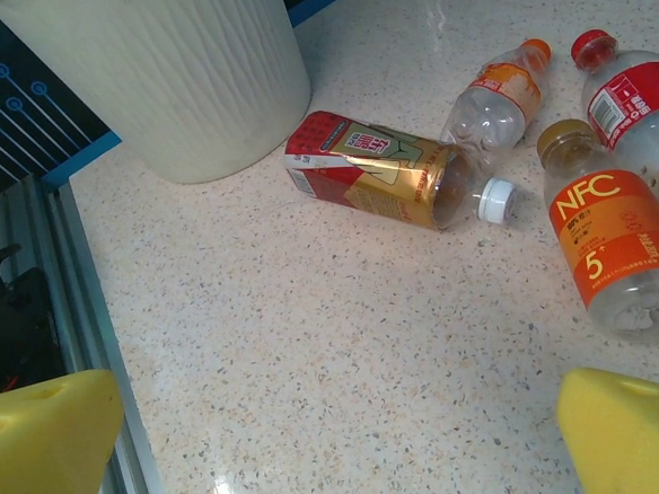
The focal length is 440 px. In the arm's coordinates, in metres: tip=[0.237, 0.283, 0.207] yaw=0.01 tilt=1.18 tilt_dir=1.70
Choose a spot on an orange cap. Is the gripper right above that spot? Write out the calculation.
Orange cap: pixel (538, 43)
Spot straight below the gripper: below the picture
Error right in the picture ~ 0.147 m
Error up in the picture ~ 0.346 m
Picture right, in the arm's axes = (cos(yaw), sin(yaw)) = (cos(0.01), sin(0.01)) = (1.000, 0.010)
Picture up, in the arm's axes = (-sin(yaw), cos(yaw)) = (-0.010, 1.000)
Move = error right * picture right + error up * picture up = 0.147 * (1.000, 0.010) + 0.346 * (-0.010, 1.000) = (0.144, 0.347) m
Goal = tip + move = (0.237, 0.283) + (0.144, 0.347) = (0.381, 0.630) m
Length of the move = sqrt(0.144**2 + 0.347**2) = 0.376 m
Lined up (within 0.02 m)? 0.376 >= 0.02, so no
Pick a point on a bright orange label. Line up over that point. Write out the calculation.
Bright orange label: pixel (616, 234)
Spot straight below the gripper: below the picture
Error right in the picture ~ 0.118 m
Error up in the picture ~ 0.115 m
Picture right, in the arm's axes = (cos(yaw), sin(yaw)) = (cos(0.01), sin(0.01)) = (1.000, 0.010)
Picture up, in the arm's axes = (-sin(yaw), cos(yaw)) = (-0.010, 1.000)
Move = error right * picture right + error up * picture up = 0.118 * (1.000, 0.010) + 0.115 * (-0.010, 1.000) = (0.117, 0.116) m
Goal = tip + move = (0.237, 0.283) + (0.117, 0.116) = (0.354, 0.399) m
Length of the move = sqrt(0.117**2 + 0.116**2) = 0.165 m
Lined up already (within 0.02 m)? 0.165 >= 0.02, so no
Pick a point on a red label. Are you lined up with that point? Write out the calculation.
Red label: pixel (649, 87)
Spot straight below the gripper: below the picture
Error right in the picture ~ 0.178 m
Error up in the picture ~ 0.220 m
Picture right, in the arm's axes = (cos(yaw), sin(yaw)) = (cos(0.01), sin(0.01)) = (1.000, 0.010)
Picture up, in the arm's axes = (-sin(yaw), cos(yaw)) = (-0.010, 1.000)
Move = error right * picture right + error up * picture up = 0.178 * (1.000, 0.010) + 0.220 * (-0.010, 1.000) = (0.176, 0.222) m
Goal = tip + move = (0.237, 0.283) + (0.176, 0.222) = (0.413, 0.505) m
Length of the move = sqrt(0.176**2 + 0.222**2) = 0.283 m
Lined up (within 0.02 m)? 0.283 >= 0.02, so no
